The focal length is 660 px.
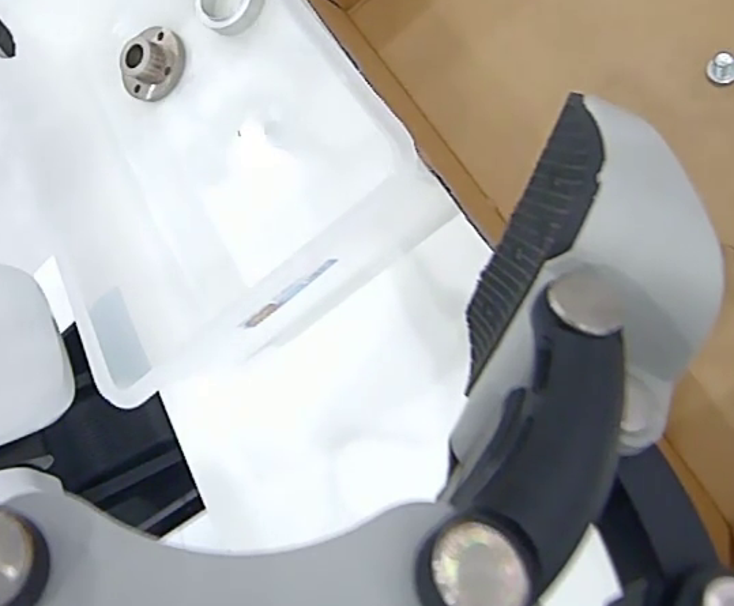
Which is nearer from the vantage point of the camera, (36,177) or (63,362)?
(36,177)

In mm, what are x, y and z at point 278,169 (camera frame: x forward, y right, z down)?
(395, -56, -78)

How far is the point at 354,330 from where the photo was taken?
377mm

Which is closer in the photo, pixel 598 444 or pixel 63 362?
pixel 598 444

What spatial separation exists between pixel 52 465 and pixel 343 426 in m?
0.305

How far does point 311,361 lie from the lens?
0.389 meters

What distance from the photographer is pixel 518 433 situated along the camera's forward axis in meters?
0.076

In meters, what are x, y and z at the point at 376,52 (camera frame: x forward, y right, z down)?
(0.363, 0.005, -0.140)

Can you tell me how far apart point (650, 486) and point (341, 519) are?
31.1 cm

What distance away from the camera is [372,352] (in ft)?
1.223

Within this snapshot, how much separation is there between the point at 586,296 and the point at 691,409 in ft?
0.827

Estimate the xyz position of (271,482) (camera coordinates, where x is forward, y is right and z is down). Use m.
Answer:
(0.402, -0.058, 0.100)

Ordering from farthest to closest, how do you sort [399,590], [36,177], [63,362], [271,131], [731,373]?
[63,362]
[271,131]
[36,177]
[731,373]
[399,590]

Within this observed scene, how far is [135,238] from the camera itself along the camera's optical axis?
1.396ft

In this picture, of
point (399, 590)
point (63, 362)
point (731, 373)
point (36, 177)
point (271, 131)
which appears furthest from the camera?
point (63, 362)

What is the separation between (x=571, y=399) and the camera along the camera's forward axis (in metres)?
0.078

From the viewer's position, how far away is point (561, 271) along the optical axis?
0.086 metres

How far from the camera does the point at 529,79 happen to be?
1.081 feet

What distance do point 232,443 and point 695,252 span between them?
1.186ft

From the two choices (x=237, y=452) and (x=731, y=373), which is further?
(x=237, y=452)

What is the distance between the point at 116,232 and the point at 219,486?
16.5 cm

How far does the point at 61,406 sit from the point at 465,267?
351 mm

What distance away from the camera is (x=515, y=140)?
0.333m
